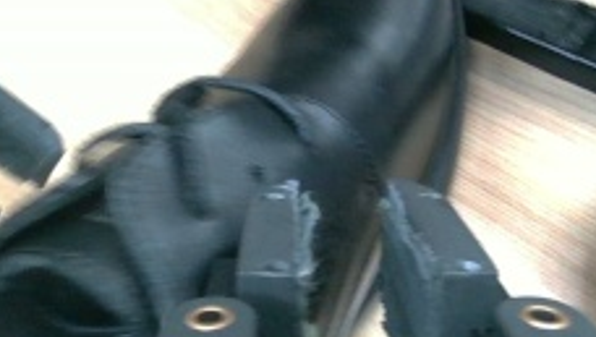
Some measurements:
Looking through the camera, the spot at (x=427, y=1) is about 19.9 cm away.
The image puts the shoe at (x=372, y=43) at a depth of 17.3 cm.
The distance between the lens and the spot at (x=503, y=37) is 23.8 cm.
